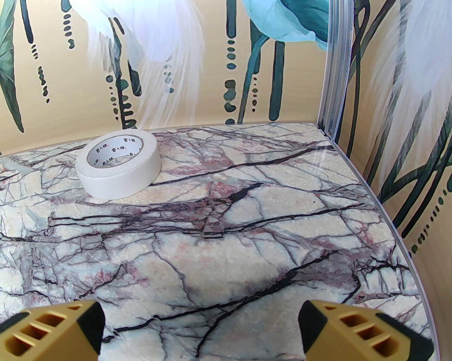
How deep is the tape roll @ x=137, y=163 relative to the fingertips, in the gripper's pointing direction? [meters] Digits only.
0.194
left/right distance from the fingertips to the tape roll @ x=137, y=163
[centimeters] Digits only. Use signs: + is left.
+8.2
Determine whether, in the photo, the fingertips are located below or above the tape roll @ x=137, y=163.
below
